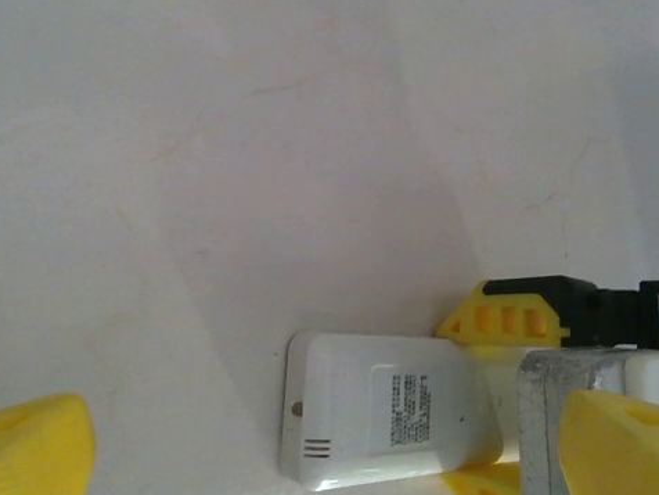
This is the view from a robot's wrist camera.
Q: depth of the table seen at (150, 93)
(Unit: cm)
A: Around 17.6 centimeters.
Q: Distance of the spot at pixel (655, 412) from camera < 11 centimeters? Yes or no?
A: Yes.
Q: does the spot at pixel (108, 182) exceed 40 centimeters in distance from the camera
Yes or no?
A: No.
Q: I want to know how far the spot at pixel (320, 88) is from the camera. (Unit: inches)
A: Around 8.6 inches.
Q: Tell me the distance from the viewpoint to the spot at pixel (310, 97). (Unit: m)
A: Around 0.215 meters.
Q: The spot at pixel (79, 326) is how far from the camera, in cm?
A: Around 16.1 centimeters.
